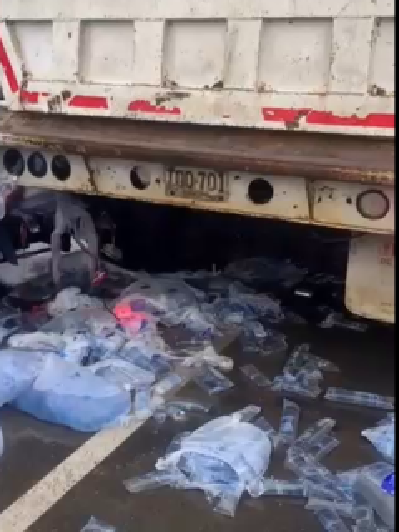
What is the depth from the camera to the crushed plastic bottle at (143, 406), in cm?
370.1
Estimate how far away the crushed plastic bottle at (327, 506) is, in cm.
299.6
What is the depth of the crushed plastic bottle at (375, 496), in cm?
300.8
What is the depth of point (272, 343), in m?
4.453
